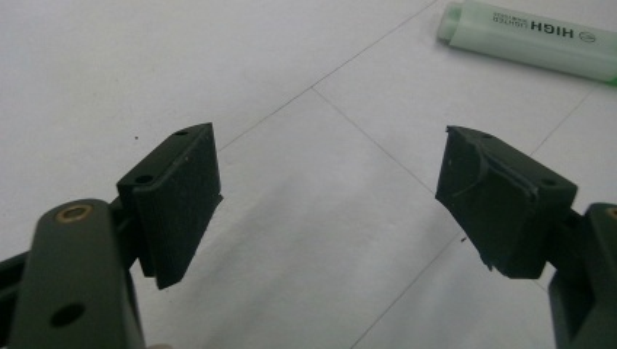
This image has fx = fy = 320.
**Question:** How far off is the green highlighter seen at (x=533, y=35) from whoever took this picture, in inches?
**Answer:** Looks like 5.8 in.

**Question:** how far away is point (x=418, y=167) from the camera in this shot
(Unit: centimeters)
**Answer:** Approximately 13.4 cm.

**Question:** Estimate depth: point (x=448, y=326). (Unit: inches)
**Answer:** Looks like 4.2 in.

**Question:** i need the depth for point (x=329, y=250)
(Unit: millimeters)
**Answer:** Approximately 119 mm.

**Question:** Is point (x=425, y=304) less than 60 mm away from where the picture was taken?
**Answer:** No.

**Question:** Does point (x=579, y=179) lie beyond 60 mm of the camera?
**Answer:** Yes.

